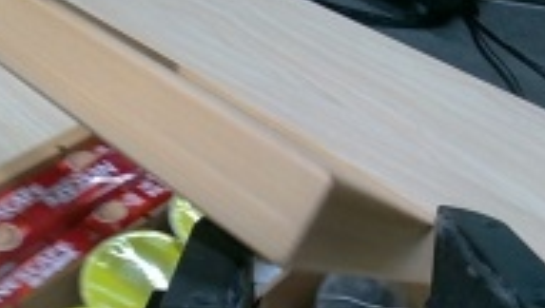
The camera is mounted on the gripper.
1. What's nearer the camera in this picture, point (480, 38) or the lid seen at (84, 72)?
the lid seen at (84, 72)
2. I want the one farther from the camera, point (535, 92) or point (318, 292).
point (535, 92)
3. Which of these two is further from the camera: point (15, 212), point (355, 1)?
point (355, 1)
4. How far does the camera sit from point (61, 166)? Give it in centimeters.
31.9cm
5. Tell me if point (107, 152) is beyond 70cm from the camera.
no
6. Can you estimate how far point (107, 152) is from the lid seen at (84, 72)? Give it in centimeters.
23.7cm
